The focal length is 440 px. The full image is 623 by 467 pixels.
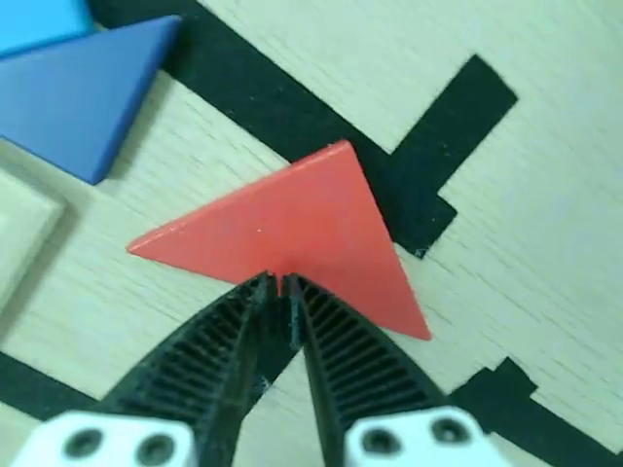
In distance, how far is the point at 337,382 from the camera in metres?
0.089

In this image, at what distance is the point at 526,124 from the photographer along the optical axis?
128 mm

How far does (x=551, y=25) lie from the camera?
119 mm

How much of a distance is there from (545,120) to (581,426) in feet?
0.390

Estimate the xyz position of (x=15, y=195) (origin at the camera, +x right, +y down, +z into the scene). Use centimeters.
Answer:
(-8.1, -0.9, 12.4)

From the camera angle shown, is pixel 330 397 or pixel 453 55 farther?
pixel 453 55

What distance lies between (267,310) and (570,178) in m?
0.099

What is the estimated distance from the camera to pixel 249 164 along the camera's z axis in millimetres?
127

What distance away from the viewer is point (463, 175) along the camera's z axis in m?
0.132

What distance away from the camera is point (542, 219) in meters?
0.138

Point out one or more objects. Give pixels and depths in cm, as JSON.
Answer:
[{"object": "red triangle", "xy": [291, 239], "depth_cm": 13.0}]

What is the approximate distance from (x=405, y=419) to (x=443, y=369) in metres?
0.084

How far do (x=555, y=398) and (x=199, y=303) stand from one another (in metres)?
0.132

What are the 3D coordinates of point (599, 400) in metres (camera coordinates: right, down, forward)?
(0.109, 0.064, 0.164)

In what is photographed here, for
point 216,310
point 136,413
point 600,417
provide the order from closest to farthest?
point 136,413 → point 216,310 → point 600,417

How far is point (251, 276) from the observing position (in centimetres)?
12.2

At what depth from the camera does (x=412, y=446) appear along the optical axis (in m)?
0.073

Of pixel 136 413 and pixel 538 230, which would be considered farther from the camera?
pixel 538 230
